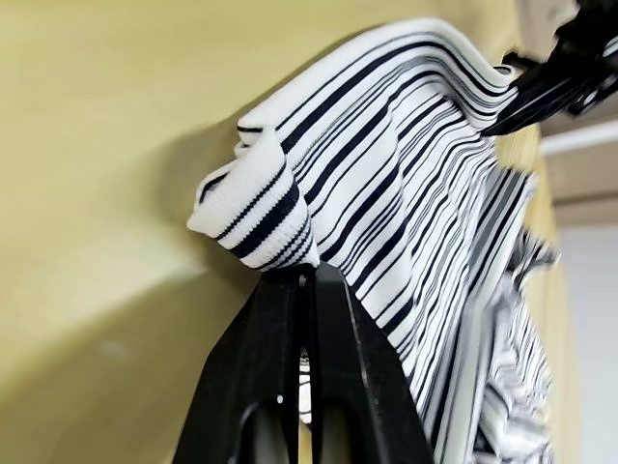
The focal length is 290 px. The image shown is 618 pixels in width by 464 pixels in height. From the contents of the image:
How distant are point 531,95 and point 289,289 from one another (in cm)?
26.0

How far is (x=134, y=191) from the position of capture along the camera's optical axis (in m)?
0.074

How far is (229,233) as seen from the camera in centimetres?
7.5

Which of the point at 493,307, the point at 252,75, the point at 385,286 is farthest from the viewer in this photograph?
the point at 493,307

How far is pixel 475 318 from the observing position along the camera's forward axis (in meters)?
0.209

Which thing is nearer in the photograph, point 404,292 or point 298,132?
point 298,132

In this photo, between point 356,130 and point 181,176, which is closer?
point 181,176

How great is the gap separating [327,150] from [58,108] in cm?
8.0

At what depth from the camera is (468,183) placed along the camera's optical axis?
21.6cm

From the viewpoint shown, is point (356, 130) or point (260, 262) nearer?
point (260, 262)

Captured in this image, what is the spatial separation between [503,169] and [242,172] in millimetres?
281

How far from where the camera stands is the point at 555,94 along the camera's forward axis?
0.222m

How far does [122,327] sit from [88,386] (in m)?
0.014

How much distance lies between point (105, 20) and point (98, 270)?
0.062 m

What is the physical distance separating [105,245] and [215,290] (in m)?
0.029

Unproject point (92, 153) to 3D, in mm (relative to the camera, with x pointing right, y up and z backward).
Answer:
(-51, 22, -69)

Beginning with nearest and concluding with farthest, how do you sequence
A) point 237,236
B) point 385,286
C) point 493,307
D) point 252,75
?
point 237,236 → point 252,75 → point 385,286 → point 493,307

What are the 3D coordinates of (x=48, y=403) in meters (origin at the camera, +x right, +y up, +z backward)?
(-0.055, -0.033, -0.061)

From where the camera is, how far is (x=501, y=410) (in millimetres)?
195

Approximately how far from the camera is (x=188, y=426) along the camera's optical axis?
2.01 inches

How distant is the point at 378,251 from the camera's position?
12.9 cm

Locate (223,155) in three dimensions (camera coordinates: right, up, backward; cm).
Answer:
(-2.5, 2.8, -8.7)

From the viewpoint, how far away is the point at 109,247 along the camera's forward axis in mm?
71
